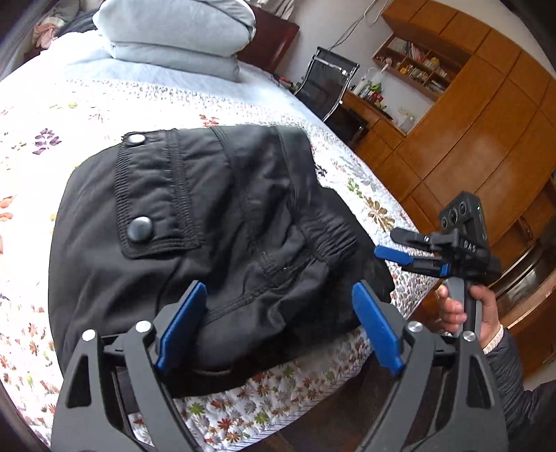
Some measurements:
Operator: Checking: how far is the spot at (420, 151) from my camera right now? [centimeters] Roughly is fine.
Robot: ~137cm
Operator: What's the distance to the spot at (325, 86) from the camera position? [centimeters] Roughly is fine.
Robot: ~126cm
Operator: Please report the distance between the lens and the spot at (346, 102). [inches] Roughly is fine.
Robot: ~72in
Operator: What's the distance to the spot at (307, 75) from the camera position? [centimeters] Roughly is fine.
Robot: ~135cm
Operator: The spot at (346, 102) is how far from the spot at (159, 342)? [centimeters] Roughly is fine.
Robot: ~235cm
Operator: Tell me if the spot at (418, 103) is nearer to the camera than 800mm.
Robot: No
